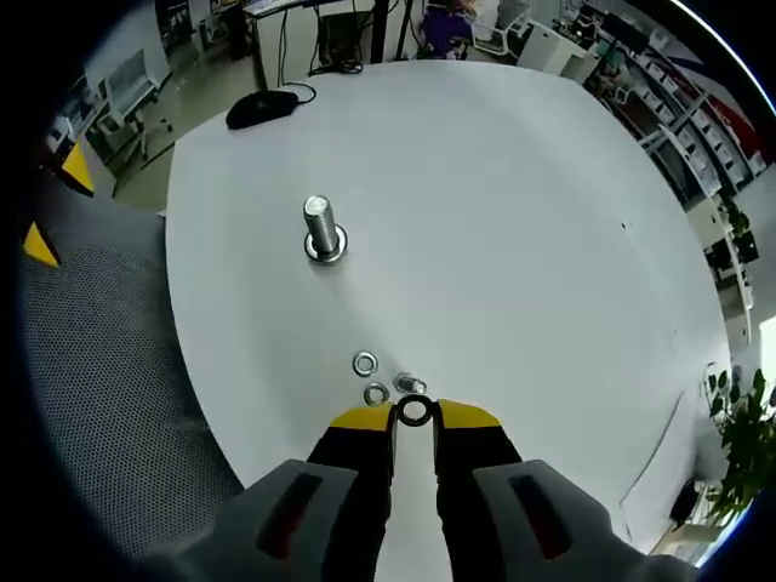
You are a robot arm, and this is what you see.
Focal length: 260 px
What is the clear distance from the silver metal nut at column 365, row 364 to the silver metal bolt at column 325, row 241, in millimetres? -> approximately 72 mm
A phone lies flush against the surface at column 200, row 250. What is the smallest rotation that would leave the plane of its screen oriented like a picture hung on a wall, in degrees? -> approximately 90 degrees
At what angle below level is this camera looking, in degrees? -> approximately 72 degrees
